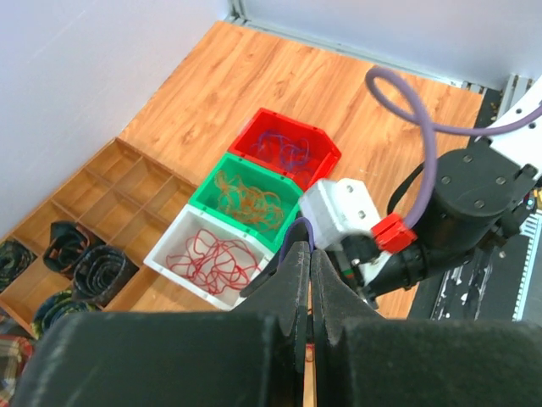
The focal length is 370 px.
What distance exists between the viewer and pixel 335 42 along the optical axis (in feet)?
3.105

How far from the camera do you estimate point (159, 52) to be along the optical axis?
2.864 ft

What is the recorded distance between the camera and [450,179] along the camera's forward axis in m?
0.242

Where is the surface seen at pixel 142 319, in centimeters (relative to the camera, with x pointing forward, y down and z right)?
(3.6, 1.1, -1.2)

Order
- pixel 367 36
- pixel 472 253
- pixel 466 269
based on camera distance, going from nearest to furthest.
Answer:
pixel 472 253 < pixel 466 269 < pixel 367 36

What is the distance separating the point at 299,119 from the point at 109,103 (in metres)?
0.399

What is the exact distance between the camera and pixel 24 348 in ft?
2.030

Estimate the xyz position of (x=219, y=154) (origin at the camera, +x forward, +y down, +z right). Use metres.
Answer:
(0.790, -0.102, -0.106)

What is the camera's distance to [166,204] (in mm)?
741

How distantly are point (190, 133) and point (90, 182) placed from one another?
22.4 centimetres

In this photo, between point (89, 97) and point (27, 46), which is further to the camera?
point (89, 97)

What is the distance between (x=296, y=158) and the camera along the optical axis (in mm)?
745

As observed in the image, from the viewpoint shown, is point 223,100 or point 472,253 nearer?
point 472,253

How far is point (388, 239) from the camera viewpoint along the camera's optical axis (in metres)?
0.217

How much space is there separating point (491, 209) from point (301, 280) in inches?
7.39

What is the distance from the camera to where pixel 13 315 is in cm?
62.4

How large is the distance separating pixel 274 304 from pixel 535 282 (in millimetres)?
665
